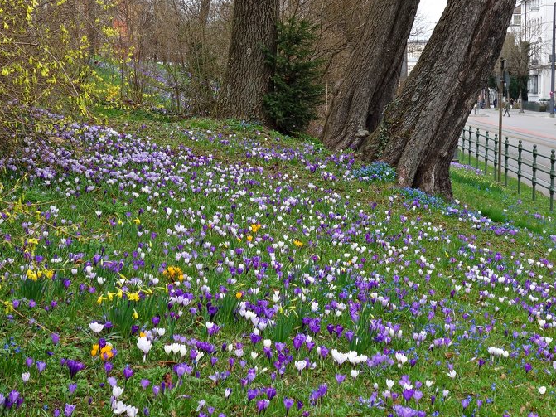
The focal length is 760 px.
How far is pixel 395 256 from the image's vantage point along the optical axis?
23.2 feet

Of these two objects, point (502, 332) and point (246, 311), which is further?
point (502, 332)

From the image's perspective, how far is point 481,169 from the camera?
79.2 ft

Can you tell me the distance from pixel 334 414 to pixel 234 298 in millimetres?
1166

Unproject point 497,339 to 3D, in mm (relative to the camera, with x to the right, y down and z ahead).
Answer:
(1584, 942, 5520)

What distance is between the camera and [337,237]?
7195mm

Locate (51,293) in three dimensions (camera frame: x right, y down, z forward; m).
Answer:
(-1.33, 0.50, 4.59)

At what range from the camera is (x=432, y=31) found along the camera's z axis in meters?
11.7

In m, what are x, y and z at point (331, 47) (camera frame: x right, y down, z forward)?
(1.55, -4.69, 22.06)

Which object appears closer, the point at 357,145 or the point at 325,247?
the point at 325,247

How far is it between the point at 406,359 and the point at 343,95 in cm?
976

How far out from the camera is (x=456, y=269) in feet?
23.2

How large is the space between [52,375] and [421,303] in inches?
116

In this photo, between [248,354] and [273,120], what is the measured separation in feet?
34.6

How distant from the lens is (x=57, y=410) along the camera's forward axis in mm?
3505

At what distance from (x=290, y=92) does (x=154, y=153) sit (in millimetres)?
5426

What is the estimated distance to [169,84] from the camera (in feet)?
60.0

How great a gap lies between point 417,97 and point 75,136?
16.7 feet

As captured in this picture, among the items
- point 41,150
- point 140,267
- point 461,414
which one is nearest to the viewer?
point 461,414

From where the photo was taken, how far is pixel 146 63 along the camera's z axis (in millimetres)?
18737

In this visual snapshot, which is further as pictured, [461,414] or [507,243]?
[507,243]

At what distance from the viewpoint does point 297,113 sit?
48.1ft

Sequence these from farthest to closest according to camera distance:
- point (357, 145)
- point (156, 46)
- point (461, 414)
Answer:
point (156, 46) → point (357, 145) → point (461, 414)
